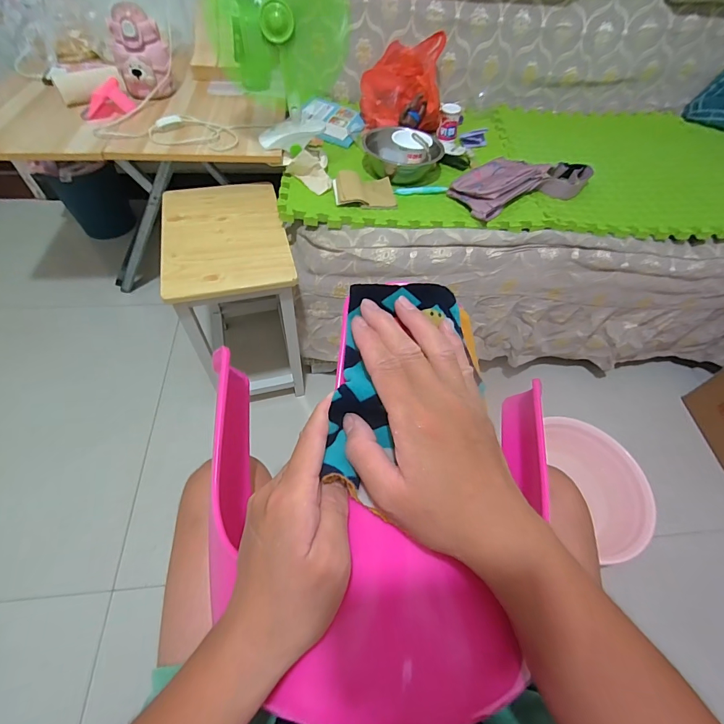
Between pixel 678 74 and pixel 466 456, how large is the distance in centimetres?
172.0

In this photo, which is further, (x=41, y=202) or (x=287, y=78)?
(x=41, y=202)

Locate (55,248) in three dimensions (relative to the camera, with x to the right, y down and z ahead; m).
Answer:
(-1.075, -0.400, 1.318)

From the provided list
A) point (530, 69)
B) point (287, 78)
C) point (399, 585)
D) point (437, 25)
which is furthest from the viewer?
point (530, 69)

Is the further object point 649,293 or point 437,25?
point 437,25

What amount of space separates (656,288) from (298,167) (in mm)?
886

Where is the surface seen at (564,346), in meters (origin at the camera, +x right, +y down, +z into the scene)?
(0.579, -0.043, 1.070)

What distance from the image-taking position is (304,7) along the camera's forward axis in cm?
96.0

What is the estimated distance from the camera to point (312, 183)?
0.832 m

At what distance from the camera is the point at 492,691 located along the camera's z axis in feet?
0.792

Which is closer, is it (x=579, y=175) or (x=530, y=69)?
(x=579, y=175)

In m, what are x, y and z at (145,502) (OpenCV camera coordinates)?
(-0.520, 0.338, 0.902)

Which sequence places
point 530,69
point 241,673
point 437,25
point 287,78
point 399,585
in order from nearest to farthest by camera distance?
point 241,673 → point 399,585 → point 287,78 → point 437,25 → point 530,69

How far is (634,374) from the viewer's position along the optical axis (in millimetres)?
1184

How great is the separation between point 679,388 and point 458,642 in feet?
4.274

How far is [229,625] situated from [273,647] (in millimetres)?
28

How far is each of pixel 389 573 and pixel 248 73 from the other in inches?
46.78

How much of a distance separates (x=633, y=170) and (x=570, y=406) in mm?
707

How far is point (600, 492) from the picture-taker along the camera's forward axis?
93.9 centimetres

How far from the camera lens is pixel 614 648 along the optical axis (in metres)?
0.201

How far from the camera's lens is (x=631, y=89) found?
1.228 metres

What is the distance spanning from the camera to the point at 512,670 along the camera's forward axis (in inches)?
9.60

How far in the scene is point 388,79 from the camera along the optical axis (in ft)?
3.426
